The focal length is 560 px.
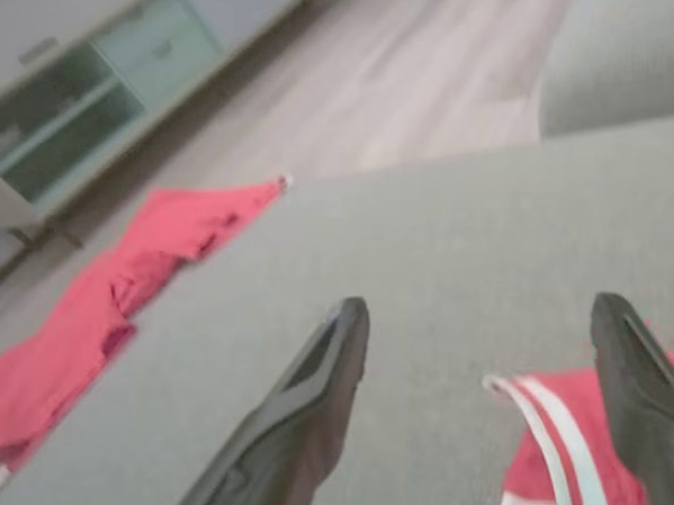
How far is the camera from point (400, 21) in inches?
89.11

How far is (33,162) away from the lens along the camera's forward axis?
213.2 cm

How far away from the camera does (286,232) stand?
1.649 feet

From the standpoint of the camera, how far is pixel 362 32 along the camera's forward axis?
94.12 inches

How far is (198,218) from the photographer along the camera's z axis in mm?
601

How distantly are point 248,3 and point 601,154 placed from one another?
257.1 centimetres

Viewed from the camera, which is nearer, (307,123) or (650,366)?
(650,366)

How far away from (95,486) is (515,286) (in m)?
0.29

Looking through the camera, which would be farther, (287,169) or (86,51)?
(86,51)

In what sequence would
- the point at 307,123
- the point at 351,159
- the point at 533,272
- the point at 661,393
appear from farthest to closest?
the point at 307,123
the point at 351,159
the point at 533,272
the point at 661,393

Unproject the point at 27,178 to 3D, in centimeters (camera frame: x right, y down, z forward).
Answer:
(-100.0, -24.3, 211.1)

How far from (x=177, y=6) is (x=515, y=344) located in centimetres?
246.5

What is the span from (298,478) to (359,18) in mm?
2760

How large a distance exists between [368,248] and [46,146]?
2.05 meters

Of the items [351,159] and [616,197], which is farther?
[351,159]

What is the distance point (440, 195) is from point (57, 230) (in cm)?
205.4

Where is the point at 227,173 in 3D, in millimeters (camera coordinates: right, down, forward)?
(-337, -252, 1928)

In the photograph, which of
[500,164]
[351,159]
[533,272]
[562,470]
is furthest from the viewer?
[351,159]

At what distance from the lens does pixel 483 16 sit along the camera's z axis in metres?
1.82

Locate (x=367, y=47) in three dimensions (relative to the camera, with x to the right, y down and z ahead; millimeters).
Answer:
(121, -791, 2197)

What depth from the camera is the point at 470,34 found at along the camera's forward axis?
5.749ft

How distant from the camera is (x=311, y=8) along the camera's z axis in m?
3.36

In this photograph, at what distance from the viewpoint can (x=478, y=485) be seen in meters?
0.22
